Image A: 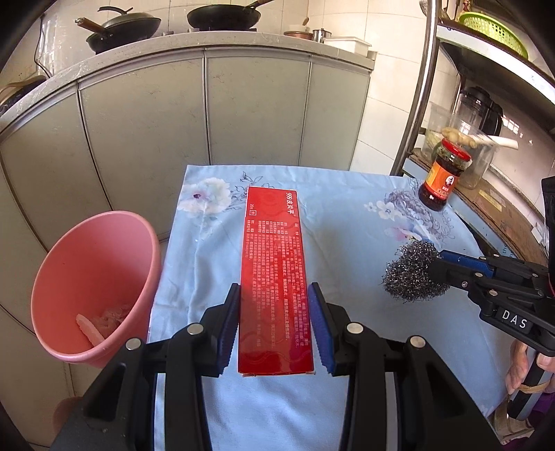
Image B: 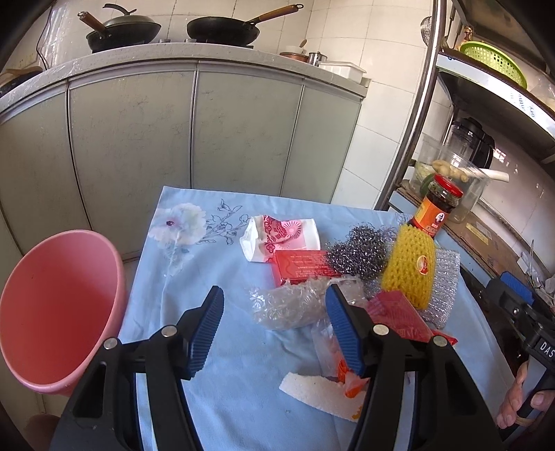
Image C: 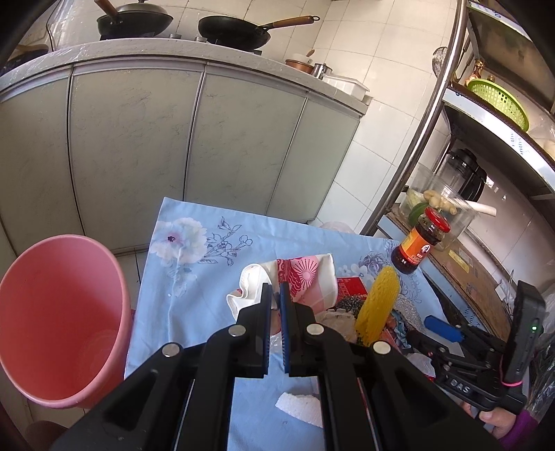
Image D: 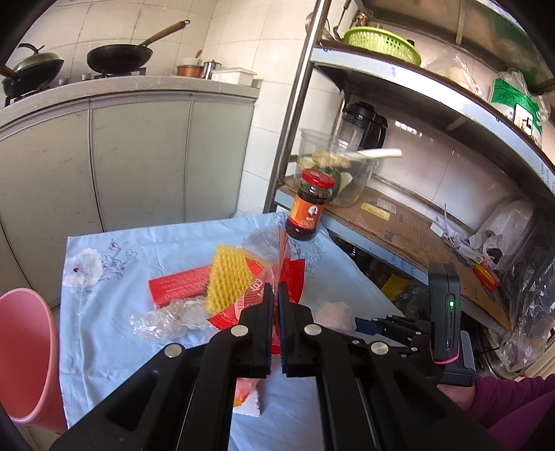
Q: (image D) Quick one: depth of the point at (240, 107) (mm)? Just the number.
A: 866
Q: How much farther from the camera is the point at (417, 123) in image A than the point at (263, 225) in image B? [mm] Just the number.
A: 148
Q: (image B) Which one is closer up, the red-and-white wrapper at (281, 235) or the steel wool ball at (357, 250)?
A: steel wool ball
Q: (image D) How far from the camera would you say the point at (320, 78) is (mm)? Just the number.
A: 716
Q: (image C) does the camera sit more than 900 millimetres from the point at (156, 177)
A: no
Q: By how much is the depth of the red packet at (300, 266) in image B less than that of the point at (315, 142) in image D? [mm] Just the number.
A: 236
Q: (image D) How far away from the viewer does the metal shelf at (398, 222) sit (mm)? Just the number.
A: 548
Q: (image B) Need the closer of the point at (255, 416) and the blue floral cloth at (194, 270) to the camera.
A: point at (255, 416)
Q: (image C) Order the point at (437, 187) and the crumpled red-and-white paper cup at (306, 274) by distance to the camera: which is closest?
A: crumpled red-and-white paper cup at (306, 274)
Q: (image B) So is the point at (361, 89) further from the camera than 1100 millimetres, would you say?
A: no
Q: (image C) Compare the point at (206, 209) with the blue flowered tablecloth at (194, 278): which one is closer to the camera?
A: blue flowered tablecloth at (194, 278)
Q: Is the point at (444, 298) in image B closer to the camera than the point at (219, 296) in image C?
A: yes
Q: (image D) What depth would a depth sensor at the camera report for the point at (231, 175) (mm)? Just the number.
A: 1081
